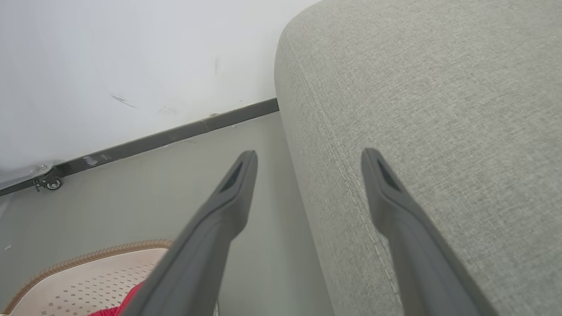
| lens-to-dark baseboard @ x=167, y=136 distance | 81 cm |
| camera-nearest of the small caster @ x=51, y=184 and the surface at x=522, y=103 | the surface at x=522, y=103 |
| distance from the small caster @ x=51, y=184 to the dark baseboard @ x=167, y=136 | 36 cm |
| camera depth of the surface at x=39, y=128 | 72 cm |
